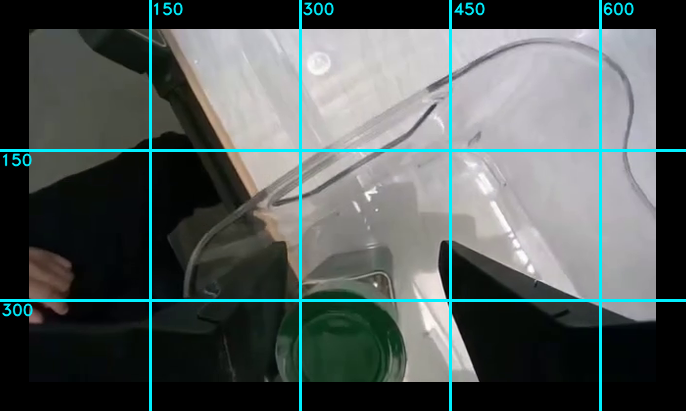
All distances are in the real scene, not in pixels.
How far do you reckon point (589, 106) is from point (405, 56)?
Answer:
About 0.120 m apart.
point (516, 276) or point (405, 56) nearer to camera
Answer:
Pretty sure it's point (516, 276).
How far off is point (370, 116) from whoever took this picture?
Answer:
The camera is 0.215 m from point (370, 116).
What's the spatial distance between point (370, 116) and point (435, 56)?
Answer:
About 0.057 m apart.
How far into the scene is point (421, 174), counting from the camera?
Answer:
Close to 0.211 m.
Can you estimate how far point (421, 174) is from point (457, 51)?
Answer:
Best guess: 0.083 m.
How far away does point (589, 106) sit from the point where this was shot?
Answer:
I'd say 0.199 m.
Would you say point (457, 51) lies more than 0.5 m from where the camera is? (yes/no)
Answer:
no
